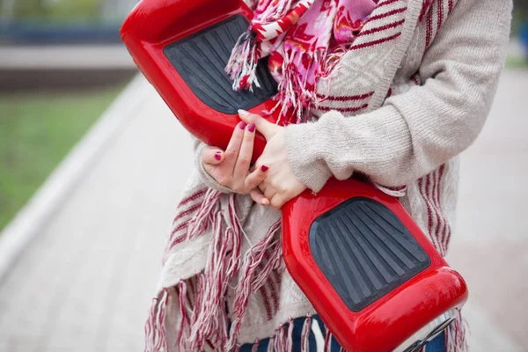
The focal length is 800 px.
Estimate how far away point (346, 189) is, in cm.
102.8
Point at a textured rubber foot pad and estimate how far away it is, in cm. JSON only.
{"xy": [364, 251], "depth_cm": 99.6}
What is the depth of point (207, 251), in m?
1.126
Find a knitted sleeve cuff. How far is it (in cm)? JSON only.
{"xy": [306, 156], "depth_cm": 99.1}
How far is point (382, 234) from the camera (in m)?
1.001
